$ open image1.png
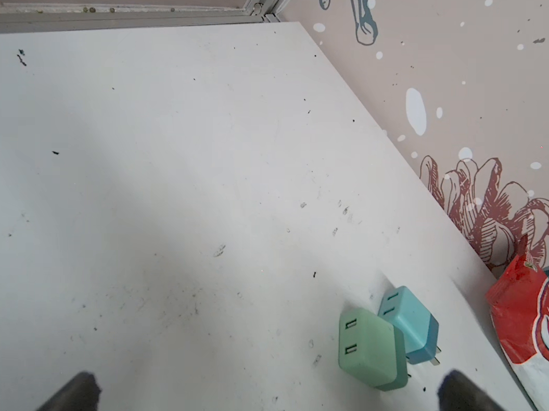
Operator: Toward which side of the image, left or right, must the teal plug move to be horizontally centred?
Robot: left
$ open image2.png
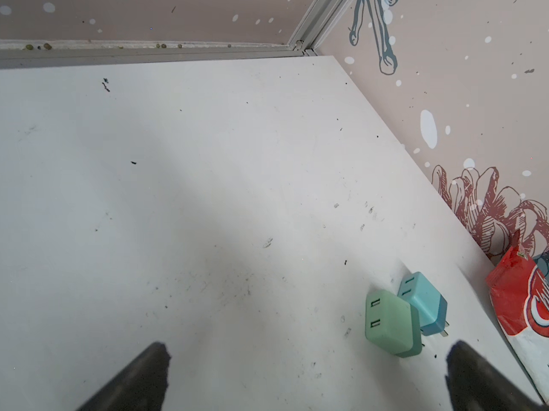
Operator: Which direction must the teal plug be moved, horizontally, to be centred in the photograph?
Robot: left
